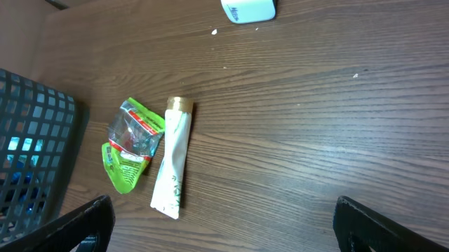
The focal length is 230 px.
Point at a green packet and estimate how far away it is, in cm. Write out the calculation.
Pixel: (136, 129)
Edges: (109, 177), (149, 110)
Size in the image = √((149 − 109)² + (177 − 110)²) = 78 px
Physical size ≈ 15.5 cm
Distance = focal length × physical size ÷ size in the image = 230 × 15.5 ÷ 78 = 45.7 cm
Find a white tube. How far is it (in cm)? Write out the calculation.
Pixel: (165, 199)
Edges: (164, 213), (179, 97)
Size in the image = √((179 − 164)² + (213 − 97)²) = 117 px
Physical size ≈ 20.8 cm
Distance = focal length × physical size ÷ size in the image = 230 × 20.8 ÷ 117 = 40.9 cm
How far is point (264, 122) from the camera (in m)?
0.37
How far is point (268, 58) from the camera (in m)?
0.39
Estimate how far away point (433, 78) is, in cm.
28.3
